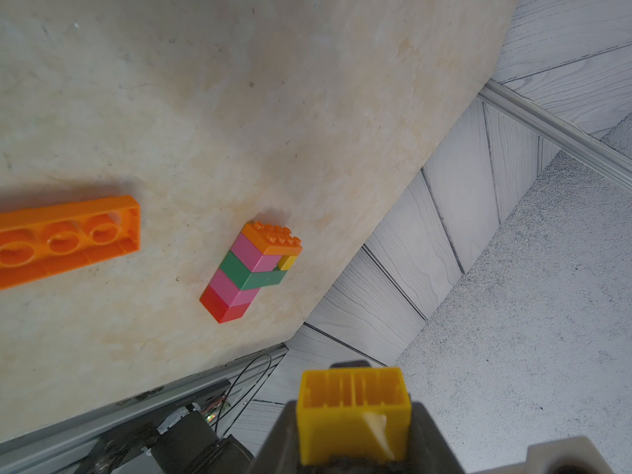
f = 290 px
The surface at 42,344 appears at a camera distance of 0.191 meters.
In the real scene, the yellow brick at 353,419 and the surface at 370,134 are separated by 0.315 meters, point to point.
The Euclidean distance from the surface at 483,433 to the surface at 307,324 measures 0.450 meters.
Seen from the camera, the yellow brick at 353,419 lies at a depth of 0.079 meters.
In this photo, of the surface at 370,134 and the surface at 467,305, the more distant one is the surface at 467,305.
The vector from the surface at 467,305 to the surface at 42,344 has a length of 0.669 meters.
From the lens, the surface at 307,324 is about 0.691 meters away.
The camera sees the surface at 31,334 at a depth of 0.181 meters.
